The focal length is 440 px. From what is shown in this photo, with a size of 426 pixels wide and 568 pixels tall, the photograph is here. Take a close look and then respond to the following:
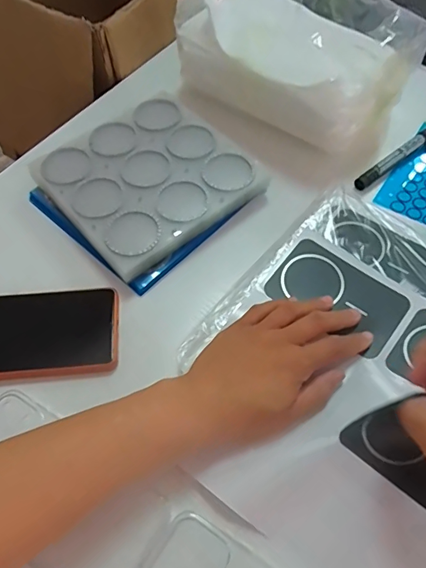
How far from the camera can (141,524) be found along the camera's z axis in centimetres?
29.4

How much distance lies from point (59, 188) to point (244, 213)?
18.5cm

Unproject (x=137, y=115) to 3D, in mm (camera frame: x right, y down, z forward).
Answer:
(-81, -182, 485)

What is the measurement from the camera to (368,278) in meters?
0.40

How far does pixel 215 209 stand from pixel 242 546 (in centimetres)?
27.7

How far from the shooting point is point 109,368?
361mm

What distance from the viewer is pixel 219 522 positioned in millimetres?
300

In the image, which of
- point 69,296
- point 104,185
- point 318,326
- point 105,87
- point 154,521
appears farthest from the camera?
point 105,87

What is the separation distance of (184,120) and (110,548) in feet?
1.34

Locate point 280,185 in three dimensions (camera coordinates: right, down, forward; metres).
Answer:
(0.071, -0.103, 0.473)

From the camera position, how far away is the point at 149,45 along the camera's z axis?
58.9cm

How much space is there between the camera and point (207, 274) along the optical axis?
0.44 m

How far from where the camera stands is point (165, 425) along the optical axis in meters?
0.28

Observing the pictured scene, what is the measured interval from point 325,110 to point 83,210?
0.811 ft

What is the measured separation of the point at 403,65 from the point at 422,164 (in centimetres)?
10.2

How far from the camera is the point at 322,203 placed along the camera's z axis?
43.5cm

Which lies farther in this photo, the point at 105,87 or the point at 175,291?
the point at 105,87

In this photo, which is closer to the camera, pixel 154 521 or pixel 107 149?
pixel 154 521

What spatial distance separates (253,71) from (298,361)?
0.29 metres

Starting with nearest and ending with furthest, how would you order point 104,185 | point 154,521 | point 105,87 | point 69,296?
point 154,521 → point 69,296 → point 104,185 → point 105,87

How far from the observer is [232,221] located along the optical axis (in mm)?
451

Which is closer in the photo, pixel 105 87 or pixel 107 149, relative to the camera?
pixel 107 149

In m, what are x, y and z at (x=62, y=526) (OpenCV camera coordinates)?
(-0.090, 0.146, 0.256)
